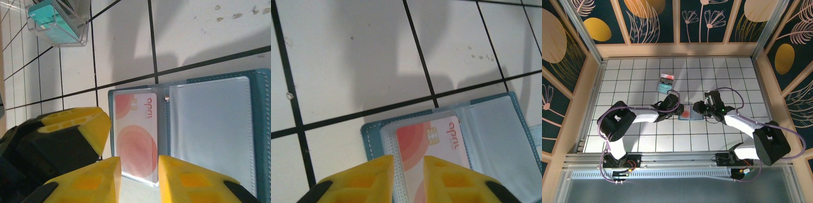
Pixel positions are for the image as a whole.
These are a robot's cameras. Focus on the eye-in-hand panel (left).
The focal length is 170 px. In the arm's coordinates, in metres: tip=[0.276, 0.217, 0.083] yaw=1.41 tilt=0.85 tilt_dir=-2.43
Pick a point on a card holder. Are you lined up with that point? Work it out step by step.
Card holder: at (209, 127)
Where the gripper would land if lowered straight down: (192, 143)
Offset right in the picture ≈ 0.016 m
Offset up in the picture ≈ 0.016 m
Picture right, in the arm's axes = (cos(yaw), sin(yaw)) = (cos(1.41), sin(1.41)) = (0.160, 0.987)
Picture up, in the arm's axes = (-sin(yaw), cos(yaw)) = (-0.987, 0.160)
Move = offset right * picture right + offset up * picture up = 0.016 * (0.160, 0.987) + 0.016 * (-0.987, 0.160) = (-0.013, 0.018) m
Target = tip + move = (0.276, 0.217) + (-0.013, 0.018) = (0.263, 0.235) m
Distance to move = sqrt((-0.013)^2 + 0.018^2) = 0.022 m
Lined up (within 0.02 m)? 0.022 >= 0.02, so no
